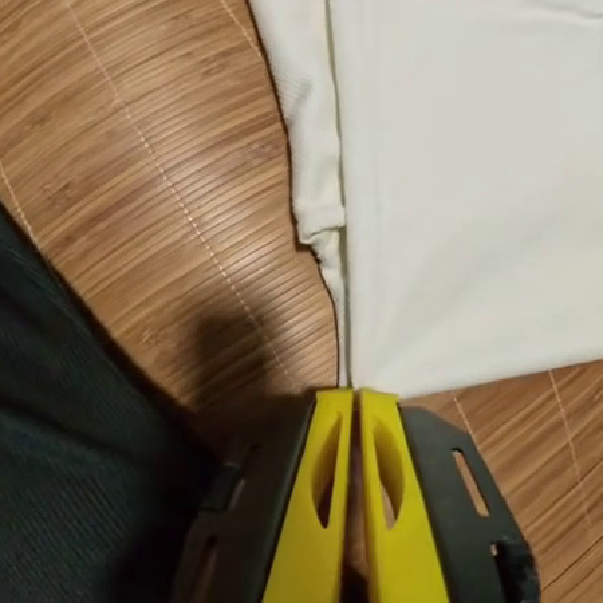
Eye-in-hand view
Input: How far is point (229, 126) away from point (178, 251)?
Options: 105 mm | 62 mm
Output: 62 mm
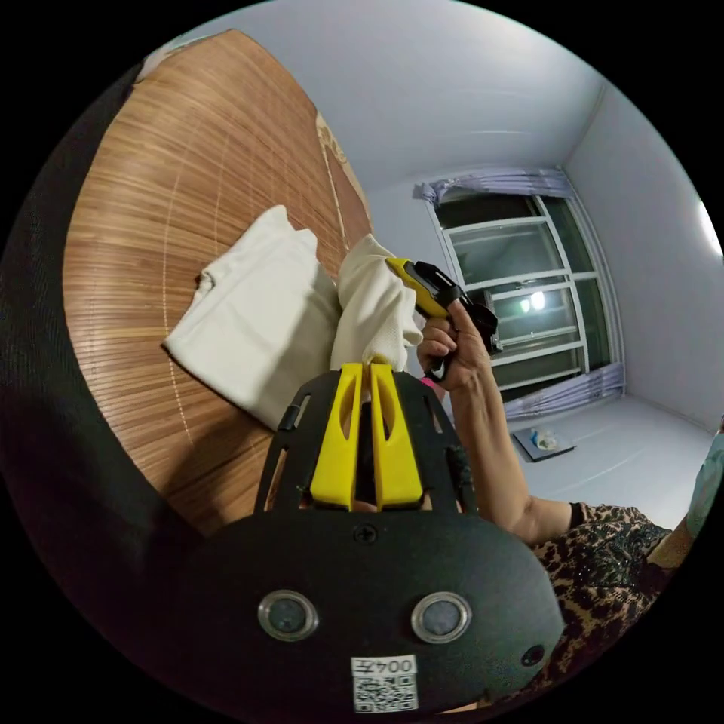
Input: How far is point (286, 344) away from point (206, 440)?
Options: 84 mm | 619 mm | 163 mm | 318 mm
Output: 163 mm
